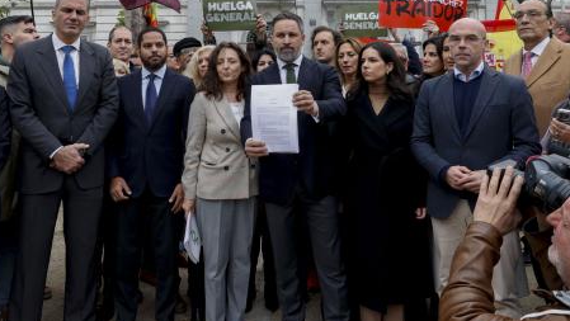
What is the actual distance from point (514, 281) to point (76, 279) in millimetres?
3133

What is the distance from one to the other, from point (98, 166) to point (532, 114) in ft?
10.2

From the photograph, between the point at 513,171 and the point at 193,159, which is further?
the point at 193,159

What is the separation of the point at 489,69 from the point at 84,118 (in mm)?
3010

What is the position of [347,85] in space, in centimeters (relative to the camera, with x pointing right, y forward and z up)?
(59, 451, 72)

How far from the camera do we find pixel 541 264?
10.5ft

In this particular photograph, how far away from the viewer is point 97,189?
3.61m

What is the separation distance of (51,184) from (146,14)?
5.60 metres

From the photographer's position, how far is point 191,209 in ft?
11.9

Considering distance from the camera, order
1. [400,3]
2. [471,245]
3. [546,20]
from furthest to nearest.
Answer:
1. [400,3]
2. [546,20]
3. [471,245]

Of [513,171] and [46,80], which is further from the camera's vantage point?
[46,80]

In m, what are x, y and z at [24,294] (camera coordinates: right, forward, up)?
(-1.92, 3.45, -0.99)

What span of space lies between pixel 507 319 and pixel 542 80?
10.0 feet

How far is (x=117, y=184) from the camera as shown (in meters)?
3.73

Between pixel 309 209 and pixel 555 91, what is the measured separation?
223cm

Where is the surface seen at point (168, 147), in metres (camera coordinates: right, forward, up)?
(-0.95, 3.82, 0.11)

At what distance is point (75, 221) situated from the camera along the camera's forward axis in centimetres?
357

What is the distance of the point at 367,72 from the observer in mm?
3493

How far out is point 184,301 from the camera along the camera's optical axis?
4557 mm

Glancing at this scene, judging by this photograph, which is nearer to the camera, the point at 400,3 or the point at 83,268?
the point at 83,268

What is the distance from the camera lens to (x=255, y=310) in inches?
178

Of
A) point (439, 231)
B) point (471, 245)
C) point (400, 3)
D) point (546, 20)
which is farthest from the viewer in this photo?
point (400, 3)

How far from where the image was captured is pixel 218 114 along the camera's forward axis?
3621 mm
